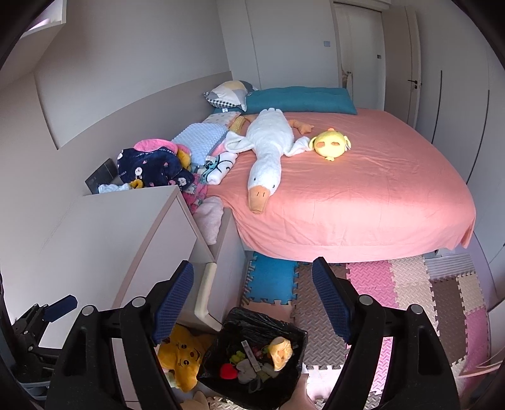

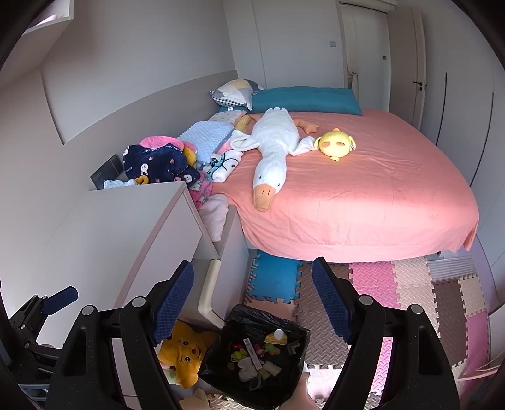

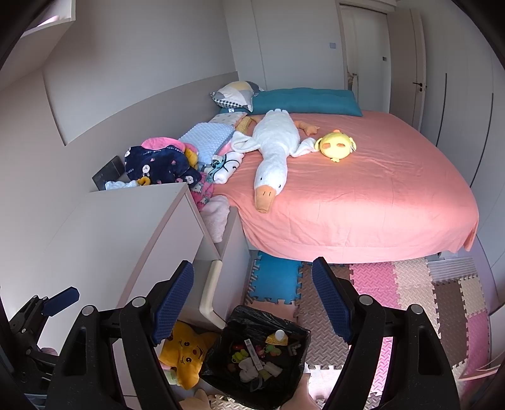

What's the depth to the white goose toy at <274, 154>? 34.2 inches
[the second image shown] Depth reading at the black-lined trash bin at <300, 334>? 25.1 inches
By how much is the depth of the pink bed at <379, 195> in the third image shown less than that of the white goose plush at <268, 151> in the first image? 6.5 inches
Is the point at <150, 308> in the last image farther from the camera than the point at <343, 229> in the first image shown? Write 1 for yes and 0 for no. 0
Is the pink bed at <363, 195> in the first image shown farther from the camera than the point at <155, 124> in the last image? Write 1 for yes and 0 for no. 0
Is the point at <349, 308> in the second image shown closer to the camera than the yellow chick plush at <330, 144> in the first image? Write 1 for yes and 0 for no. 1
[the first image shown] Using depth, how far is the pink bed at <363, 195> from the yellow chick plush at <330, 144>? 13.4 inches
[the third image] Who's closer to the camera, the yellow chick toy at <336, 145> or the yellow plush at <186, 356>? The yellow plush
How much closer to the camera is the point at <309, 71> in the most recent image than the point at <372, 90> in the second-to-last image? 27.3 inches
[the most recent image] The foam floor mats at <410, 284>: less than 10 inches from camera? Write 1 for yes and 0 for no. 0
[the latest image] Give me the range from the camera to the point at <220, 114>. 63.5 inches
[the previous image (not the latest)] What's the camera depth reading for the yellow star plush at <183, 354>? 25.8 inches
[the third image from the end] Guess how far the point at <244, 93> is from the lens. 65.1 inches
